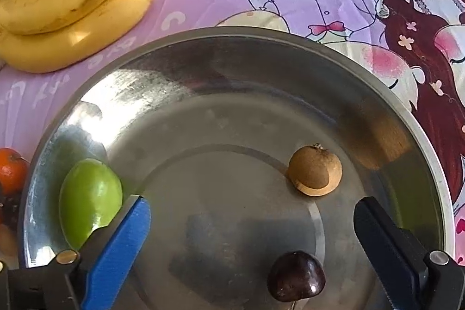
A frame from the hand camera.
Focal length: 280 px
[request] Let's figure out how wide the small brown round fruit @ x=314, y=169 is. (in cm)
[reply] 2.7 cm
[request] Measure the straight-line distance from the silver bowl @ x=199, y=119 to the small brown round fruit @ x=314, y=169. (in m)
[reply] 0.077 m
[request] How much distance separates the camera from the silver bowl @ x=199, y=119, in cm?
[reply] 17.2 cm
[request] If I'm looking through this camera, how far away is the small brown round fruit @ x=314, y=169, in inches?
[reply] 5.2 in
